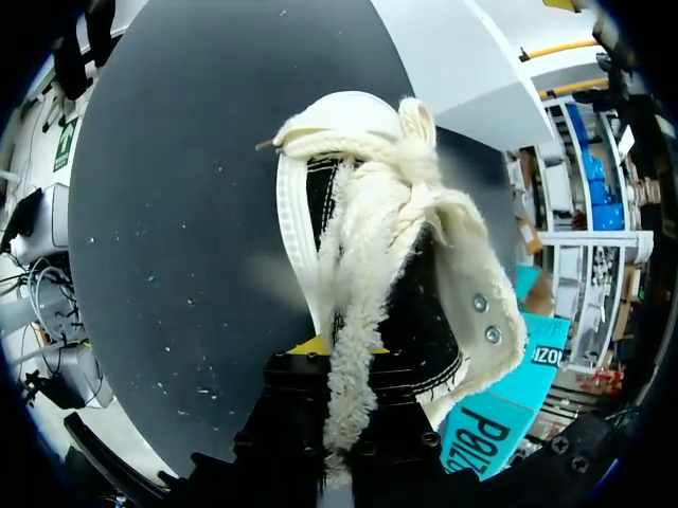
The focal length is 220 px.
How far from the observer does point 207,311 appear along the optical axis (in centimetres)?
13.4

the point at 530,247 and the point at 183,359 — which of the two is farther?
the point at 530,247

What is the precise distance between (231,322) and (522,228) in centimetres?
194.3

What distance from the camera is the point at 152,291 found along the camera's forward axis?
0.114 meters

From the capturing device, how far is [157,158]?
113 millimetres

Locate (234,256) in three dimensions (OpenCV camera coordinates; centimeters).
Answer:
(-7.3, 0.4, 14.4)

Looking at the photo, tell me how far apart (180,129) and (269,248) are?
0.392ft

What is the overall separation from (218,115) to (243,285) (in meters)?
0.133

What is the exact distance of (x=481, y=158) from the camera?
30.7 cm

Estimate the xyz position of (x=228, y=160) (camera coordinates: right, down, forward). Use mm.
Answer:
(-81, -66, 139)

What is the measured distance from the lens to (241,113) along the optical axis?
140 mm

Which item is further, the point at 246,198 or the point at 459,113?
the point at 459,113

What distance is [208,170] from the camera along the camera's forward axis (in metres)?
0.133

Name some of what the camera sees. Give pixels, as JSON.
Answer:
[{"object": "shoe", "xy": [360, 212]}]

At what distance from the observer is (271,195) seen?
0.511ft

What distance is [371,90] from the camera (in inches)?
7.75

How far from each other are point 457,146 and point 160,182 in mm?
351

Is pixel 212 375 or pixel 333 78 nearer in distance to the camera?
pixel 212 375
